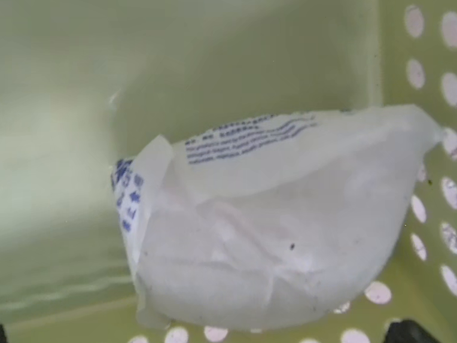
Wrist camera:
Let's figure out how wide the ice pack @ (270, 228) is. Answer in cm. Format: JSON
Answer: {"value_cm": 6.1}
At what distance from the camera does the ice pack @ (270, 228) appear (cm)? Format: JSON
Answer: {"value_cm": 11.7}
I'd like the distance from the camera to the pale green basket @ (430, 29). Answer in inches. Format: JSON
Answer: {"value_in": 4.3}
